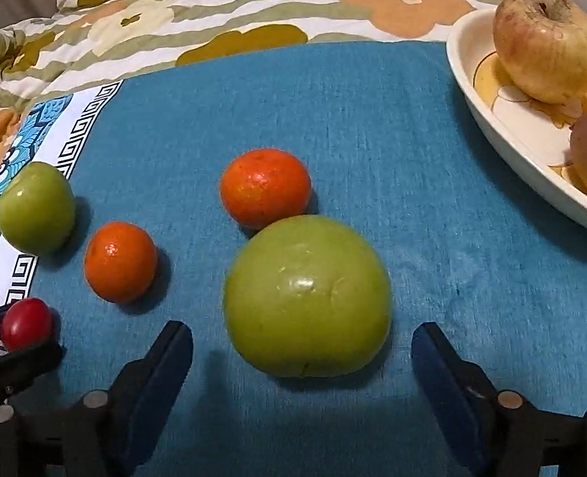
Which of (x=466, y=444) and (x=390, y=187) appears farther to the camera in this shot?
(x=390, y=187)

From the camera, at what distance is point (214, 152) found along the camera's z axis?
19.1 centimetres

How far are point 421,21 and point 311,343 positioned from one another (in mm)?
671

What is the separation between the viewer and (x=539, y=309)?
118 mm

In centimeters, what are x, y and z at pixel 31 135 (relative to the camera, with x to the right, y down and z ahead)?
(-25.0, -9.7, 25.4)

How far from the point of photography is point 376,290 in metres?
0.098

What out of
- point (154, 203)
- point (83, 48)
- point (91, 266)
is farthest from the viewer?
point (83, 48)

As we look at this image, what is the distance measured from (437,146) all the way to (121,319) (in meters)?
0.179

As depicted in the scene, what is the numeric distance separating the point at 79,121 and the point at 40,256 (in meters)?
0.136

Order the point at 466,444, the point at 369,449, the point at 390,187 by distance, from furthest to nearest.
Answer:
the point at 390,187 > the point at 369,449 > the point at 466,444

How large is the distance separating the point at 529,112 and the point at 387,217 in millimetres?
116

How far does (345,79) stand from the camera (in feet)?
0.672

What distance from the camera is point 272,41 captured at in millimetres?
553

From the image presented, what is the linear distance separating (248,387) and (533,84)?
0.207 metres

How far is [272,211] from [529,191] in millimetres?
126

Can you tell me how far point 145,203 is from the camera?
0.597 feet

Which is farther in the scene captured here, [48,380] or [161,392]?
[48,380]

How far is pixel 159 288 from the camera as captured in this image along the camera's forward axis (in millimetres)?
155

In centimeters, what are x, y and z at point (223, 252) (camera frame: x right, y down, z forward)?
(-3.2, 0.6, 15.8)

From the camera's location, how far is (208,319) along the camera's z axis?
144 mm

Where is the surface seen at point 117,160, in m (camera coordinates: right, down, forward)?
(-0.116, -0.051, 0.206)

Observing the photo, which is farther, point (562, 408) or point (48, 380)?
point (48, 380)

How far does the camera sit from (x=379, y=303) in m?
0.098
